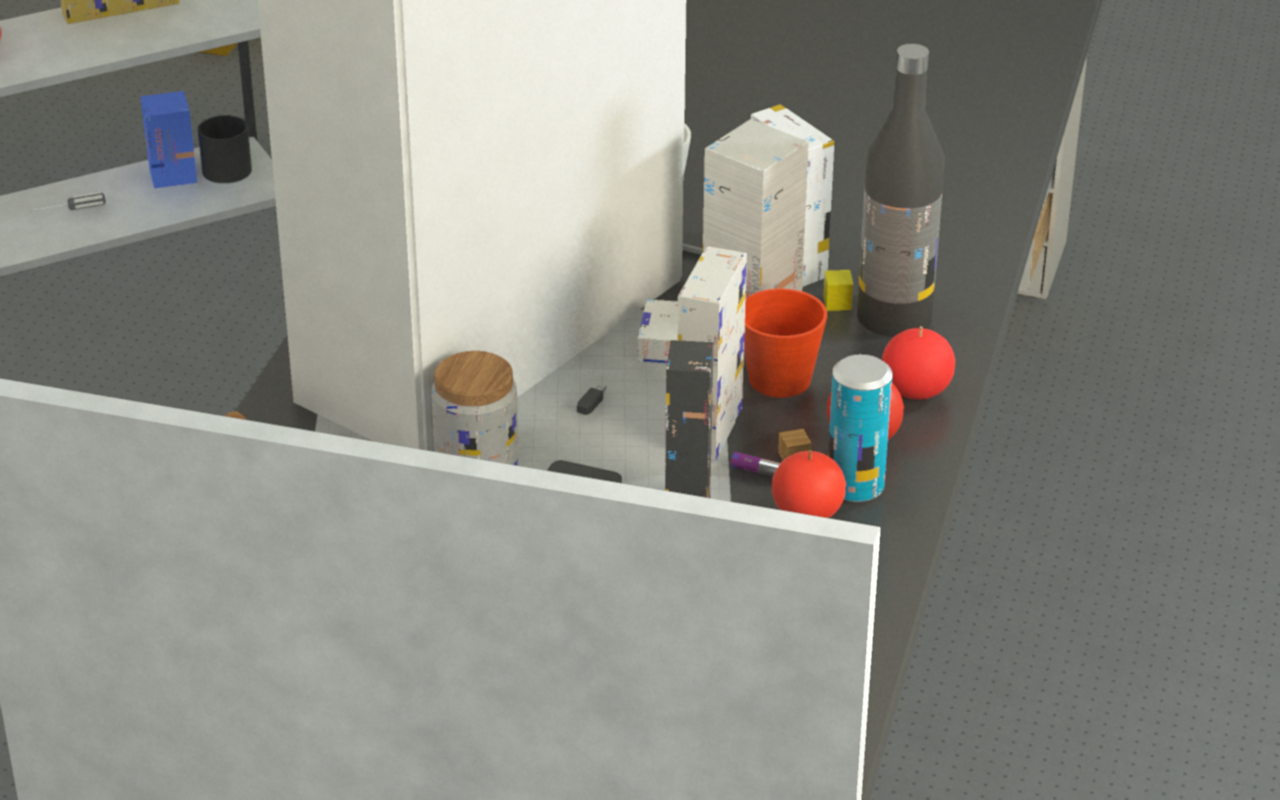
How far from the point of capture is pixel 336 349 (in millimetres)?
2483

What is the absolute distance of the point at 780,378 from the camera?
2.557 meters

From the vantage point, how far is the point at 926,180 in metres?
2.561

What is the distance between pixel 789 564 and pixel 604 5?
0.767m

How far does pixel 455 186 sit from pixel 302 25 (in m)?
0.198

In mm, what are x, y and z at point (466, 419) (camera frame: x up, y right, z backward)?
(-18, -157, -2400)

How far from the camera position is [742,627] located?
191.5cm

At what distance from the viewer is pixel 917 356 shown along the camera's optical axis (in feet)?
8.307

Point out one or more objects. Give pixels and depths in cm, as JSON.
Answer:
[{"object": "box", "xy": [689, 418], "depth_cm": 233.2}]

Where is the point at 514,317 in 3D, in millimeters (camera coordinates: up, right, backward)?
(78, -119, -2519)

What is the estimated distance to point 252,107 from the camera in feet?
14.432

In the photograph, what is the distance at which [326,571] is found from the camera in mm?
1995

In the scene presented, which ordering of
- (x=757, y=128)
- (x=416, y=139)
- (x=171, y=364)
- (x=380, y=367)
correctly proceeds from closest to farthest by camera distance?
1. (x=416, y=139)
2. (x=380, y=367)
3. (x=757, y=128)
4. (x=171, y=364)

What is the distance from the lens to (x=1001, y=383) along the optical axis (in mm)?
3878

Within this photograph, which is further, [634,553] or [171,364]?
[171,364]

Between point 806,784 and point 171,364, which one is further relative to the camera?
point 171,364

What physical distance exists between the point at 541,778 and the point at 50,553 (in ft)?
1.376
